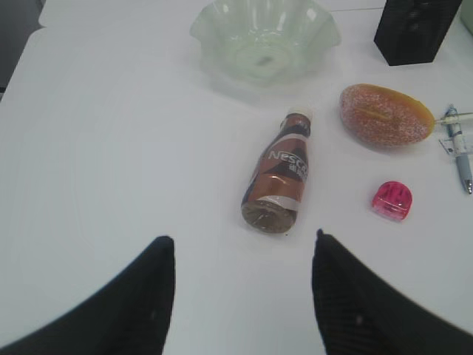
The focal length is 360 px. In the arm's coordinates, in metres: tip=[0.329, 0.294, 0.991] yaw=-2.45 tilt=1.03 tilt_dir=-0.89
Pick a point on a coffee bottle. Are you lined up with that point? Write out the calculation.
Coffee bottle: pixel (273, 196)
Going straight down, the gripper lands: below the picture
Offset right in the picture ≈ 0.036 m
Offset up in the picture ≈ 0.144 m
Picture right, in the arm's axes = (cos(yaw), sin(yaw)) = (cos(-2.45), sin(-2.45)) = (-0.770, -0.638)
Picture up, in the arm's axes = (-sin(yaw), cos(yaw)) = (0.638, -0.770)
Move = offset right × picture right + offset up × picture up = 0.036 × (-0.770, -0.638) + 0.144 × (0.638, -0.770) = (0.064, -0.134) m
Goal = tip + move = (0.329, 0.294) + (0.064, -0.134) = (0.393, 0.160) m
Length of the move = √(0.064² + (-0.134)²) = 0.148 m
Lined up (within 0.02 m)? 0.148 ≥ 0.02, so no
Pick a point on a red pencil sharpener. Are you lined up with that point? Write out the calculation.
Red pencil sharpener: pixel (393, 199)
Going straight down, the gripper lands: below the picture
Offset right in the picture ≈ 0.171 m
Offset up in the picture ≈ 0.169 m
Picture right, in the arm's axes = (cos(yaw), sin(yaw)) = (cos(-2.45), sin(-2.45)) = (-0.770, -0.638)
Picture up, in the arm's axes = (-sin(yaw), cos(yaw)) = (0.638, -0.770)
Move = offset right × picture right + offset up × picture up = 0.171 × (-0.770, -0.638) + 0.169 × (0.638, -0.770) = (-0.024, -0.239) m
Goal = tip + move = (0.329, 0.294) + (-0.024, -0.239) = (0.305, 0.055) m
Length of the move = √((-0.024)² + (-0.239)²) = 0.240 m
Lined up (within 0.02 m)? 0.240 ≥ 0.02, so no
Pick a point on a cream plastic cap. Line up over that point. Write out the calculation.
Cream plastic cap: pixel (301, 110)
Going straight down, the gripper lands: below the picture
Offset right in the picture ≈ 0.078 m
Offset up in the picture ≈ 0.281 m
Picture right, in the arm's axes = (cos(yaw), sin(yaw)) = (cos(-2.45), sin(-2.45)) = (-0.770, -0.638)
Picture up, in the arm's axes = (-sin(yaw), cos(yaw)) = (0.638, -0.770)
Move = offset right × picture right + offset up × picture up = 0.078 × (-0.770, -0.638) + 0.281 × (0.638, -0.770) = (0.119, -0.266) m
Goal = tip + move = (0.329, 0.294) + (0.119, -0.266) = (0.448, 0.028) m
Length of the move = √(0.119² + (-0.266)²) = 0.291 m
Lined up to begin with (within 0.02 m)? 0.291 ≥ 0.02, so no
